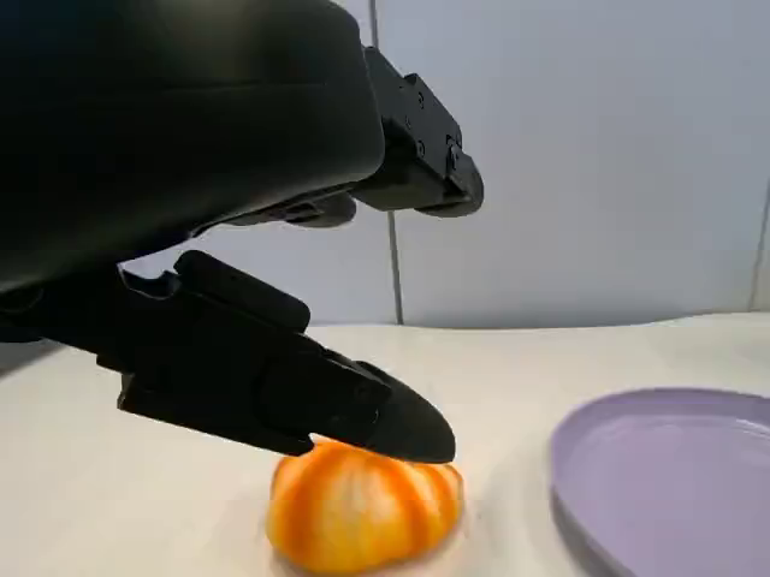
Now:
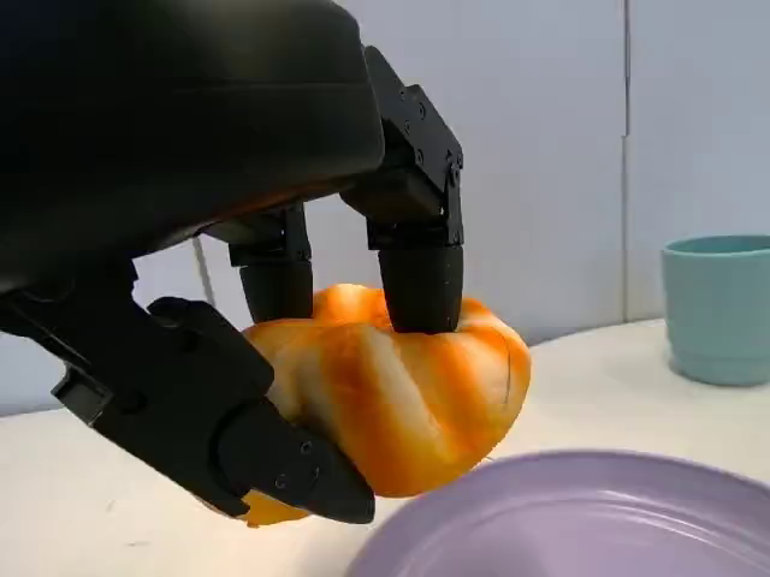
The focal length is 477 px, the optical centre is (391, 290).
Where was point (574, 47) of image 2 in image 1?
[724, 68]
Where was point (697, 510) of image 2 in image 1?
out of view
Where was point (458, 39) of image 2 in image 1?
[621, 57]
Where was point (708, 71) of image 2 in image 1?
out of view
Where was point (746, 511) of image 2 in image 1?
out of view
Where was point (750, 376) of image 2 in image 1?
out of view
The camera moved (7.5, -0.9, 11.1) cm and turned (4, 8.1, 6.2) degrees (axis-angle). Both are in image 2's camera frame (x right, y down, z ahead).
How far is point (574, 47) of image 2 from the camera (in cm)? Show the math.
Same point in image 1: (724, 68)
Lens distortion: small
With the camera's turn undone = (724, 68) rotated by (-4, -8.1, -6.2) degrees = (604, 95)
Disparity in y = 95 − 47 = 48 px
Pixels from centre = 95 − 290 = -195 px
Depth = (focal length × move down − pixels from centre × move ahead) / disparity = (477 × (-0.9) − (-195) × 11.1) / 48 = (-429.3 − (-2164.5)) / 48 = 1735.2 / 48 = 36.1 cm
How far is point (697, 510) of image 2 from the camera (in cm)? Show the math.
Same point in image 1: out of view, so can't triangulate
Depth by eye ≈ 19.6 cm
